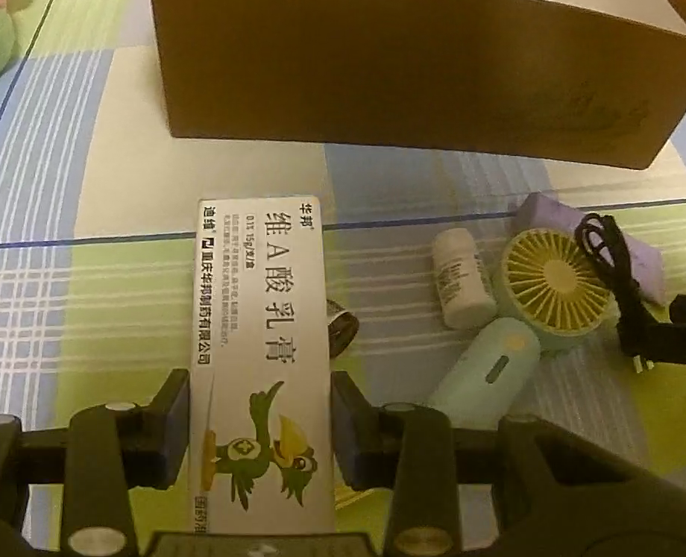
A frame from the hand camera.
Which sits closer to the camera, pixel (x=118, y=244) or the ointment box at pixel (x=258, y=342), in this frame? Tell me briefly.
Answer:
Going with the ointment box at pixel (x=258, y=342).
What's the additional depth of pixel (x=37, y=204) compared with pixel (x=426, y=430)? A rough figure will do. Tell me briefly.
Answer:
Around 188 mm, I think.
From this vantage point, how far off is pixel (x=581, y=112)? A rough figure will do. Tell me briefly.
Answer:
Estimated at 316 mm.
